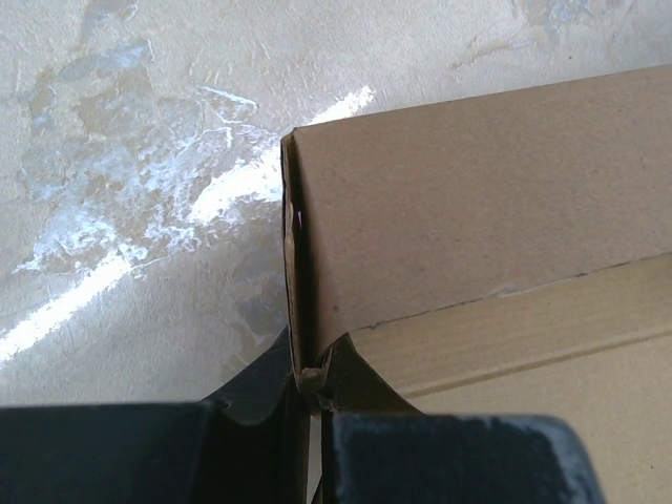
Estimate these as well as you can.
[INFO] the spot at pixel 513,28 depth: 188 millimeters
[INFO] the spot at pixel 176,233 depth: 155 millimeters
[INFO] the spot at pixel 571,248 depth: 67 millimeters
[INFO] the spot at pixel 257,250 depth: 163 millimeters
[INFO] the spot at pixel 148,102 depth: 151 millimeters
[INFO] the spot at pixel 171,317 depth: 155 millimeters
